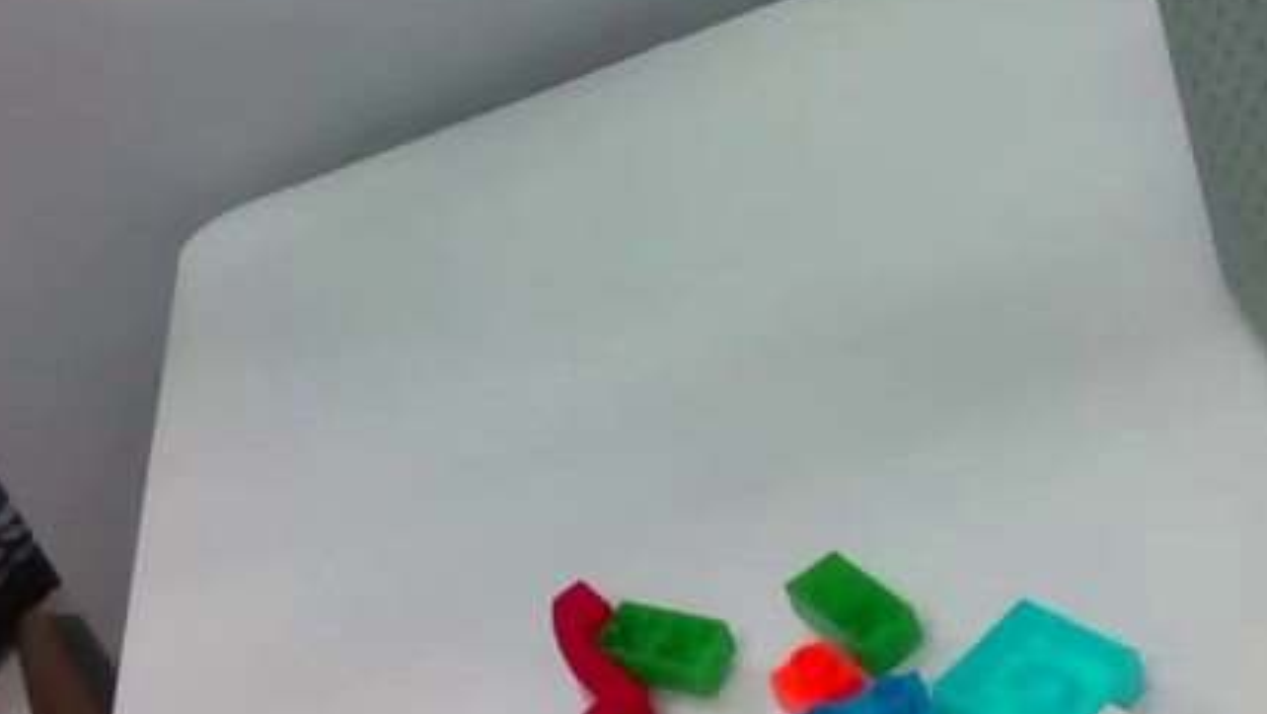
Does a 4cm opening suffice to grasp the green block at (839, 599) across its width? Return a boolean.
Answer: True
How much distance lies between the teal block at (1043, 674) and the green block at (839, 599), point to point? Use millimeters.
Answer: Around 54mm
